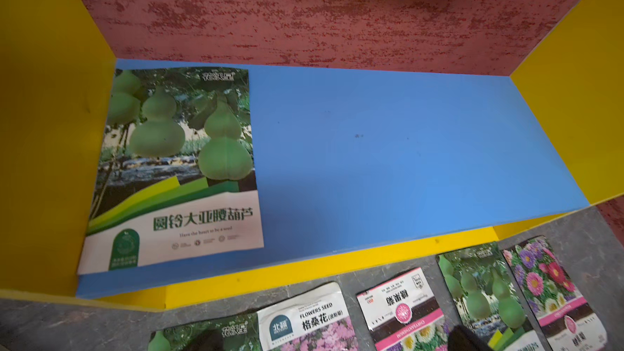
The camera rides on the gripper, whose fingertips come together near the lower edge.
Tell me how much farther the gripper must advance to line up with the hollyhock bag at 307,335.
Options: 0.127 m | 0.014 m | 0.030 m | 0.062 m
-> 0.127 m
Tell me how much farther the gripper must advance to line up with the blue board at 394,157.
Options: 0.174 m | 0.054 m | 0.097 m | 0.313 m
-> 0.174 m
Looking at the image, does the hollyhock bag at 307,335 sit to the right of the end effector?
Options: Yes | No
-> No
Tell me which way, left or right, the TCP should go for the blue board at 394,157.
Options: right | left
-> right
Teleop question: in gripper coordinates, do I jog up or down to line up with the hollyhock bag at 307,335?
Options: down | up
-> down
